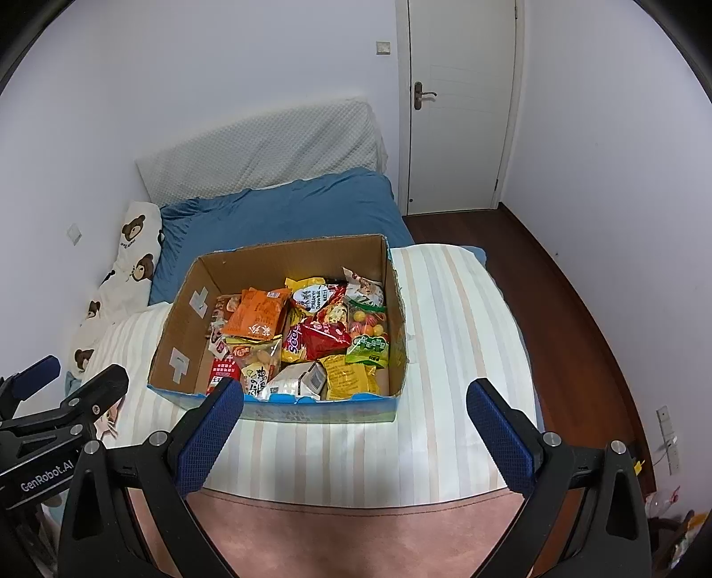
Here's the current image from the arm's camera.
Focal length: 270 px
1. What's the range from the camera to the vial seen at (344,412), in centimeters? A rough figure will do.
Not in view.
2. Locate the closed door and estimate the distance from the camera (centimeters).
(458,106), 110 cm
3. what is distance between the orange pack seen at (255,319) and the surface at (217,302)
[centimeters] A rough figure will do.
16
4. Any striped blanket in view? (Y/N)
Y.
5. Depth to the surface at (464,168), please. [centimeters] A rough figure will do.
141
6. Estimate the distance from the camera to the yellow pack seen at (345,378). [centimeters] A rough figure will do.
35
